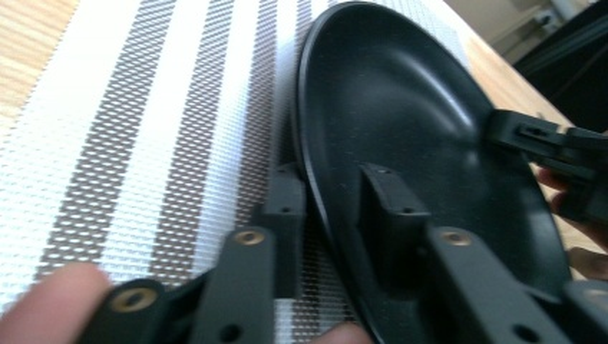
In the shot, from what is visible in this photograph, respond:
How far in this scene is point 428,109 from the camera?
20.5cm

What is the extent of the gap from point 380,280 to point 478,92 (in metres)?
0.191

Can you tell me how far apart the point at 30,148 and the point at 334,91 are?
0.118 m

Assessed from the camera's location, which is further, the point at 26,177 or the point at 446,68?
the point at 446,68

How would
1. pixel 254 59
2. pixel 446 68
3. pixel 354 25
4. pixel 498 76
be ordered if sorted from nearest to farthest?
pixel 254 59 < pixel 354 25 < pixel 446 68 < pixel 498 76

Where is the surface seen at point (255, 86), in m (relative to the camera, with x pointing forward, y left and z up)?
(0.129, 0.020, 0.036)

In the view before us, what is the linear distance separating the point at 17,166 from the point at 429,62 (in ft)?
0.699

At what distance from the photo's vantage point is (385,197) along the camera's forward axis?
0.267 feet

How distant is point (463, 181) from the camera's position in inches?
7.76

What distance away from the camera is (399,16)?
0.597ft

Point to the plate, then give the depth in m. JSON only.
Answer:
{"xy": [416, 113], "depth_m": 0.197}

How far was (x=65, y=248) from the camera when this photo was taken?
7.3 cm

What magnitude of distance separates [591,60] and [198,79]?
1.703 m

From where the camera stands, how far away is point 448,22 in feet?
1.120

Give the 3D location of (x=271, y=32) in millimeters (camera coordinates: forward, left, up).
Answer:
(149, 16, 67)

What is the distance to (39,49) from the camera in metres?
0.085

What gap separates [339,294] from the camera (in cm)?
9.6

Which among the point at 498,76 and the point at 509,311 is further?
the point at 498,76
